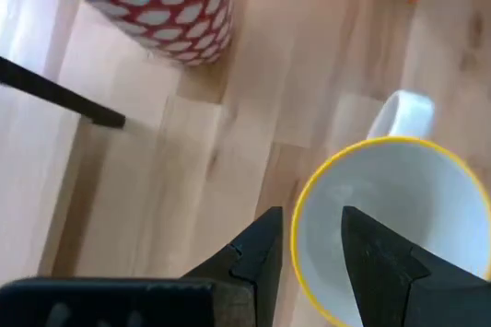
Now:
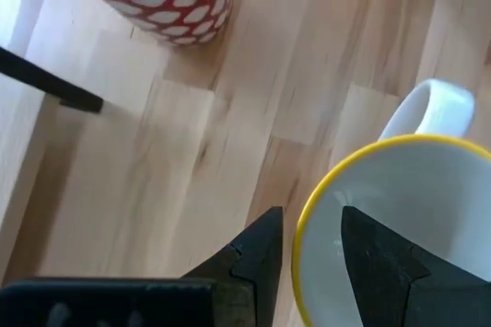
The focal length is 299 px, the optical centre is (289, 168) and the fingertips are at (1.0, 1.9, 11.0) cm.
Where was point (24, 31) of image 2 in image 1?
[56, 58]
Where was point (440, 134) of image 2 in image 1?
[408, 136]
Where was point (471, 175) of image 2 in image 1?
[437, 171]
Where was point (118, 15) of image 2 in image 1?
[127, 37]
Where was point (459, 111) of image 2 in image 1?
[422, 117]
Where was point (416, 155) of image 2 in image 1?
[390, 154]
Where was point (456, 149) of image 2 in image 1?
[423, 149]
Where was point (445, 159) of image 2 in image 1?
[414, 158]
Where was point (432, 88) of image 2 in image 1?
[400, 98]
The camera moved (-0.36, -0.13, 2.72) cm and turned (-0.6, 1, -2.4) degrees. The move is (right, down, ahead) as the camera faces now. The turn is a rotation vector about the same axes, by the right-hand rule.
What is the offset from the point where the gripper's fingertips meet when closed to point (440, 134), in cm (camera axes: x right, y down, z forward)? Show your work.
Match in image 1: (408, 136)
Lens distortion: small
Without the rotation = (408, 136) rotated by (0.6, -1, 2.4) degrees = (403, 138)
Shift in x = 403 - 440 = -37 px
Pixels from centre = 403 - 289 = 114 px
Depth = (focal length · move right - pixels from centre · move ahead) / shift = (299 · (-0.36) - 114 · 2.72) / (-37) = (-107.64 - 310.08) / (-37) = -417.72 / (-37) = 11.3 cm
Right of the camera = (x - centre x) · depth / focal length = (440 - 289) · 11.3 / 299 = 5.7 cm
Down from the camera = (y - centre y) · depth / focal length = (134 - 168) · 11.3 / 299 = -1.3 cm
From the fingertips = (right, down, depth) - fingertips = (5.7, -1.3, 11.3) - (1.0, 1.9, 11.0) = (4.7, -3.2, 0.3) cm
Would closing now pinch that exact spot? no
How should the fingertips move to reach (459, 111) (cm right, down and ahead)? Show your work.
Match in image 1: (422, 117)
Lens distortion: small
Without the rotation = (422, 117) rotated by (0.6, -1, 2.4) degrees = (418, 120)
Shift in x = 418 - 459 = -41 px
Pixels from centre = 418 - 289 = 129 px
Depth = (focal length · move right - pixels from centre · move ahead) / shift = (299 · (-0.36) - 129 · 2.72) / (-41) = (-107.64 - 350.88) / (-41) = -458.52 / (-41) = 11.2 cm
Right of the camera = (x - centre x) · depth / focal length = (459 - 289) · 11.2 / 299 = 6.4 cm
Down from the camera = (y - centre y) · depth / focal length = (111 - 168) · 11.2 / 299 = -2.1 cm
From the fingertips = (right, down, depth) - fingertips = (6.4, -2.1, 11.2) - (1.0, 1.9, 11.0) = (5.4, -4.0, 0.2) cm
Would closing now pinch that exact spot? no
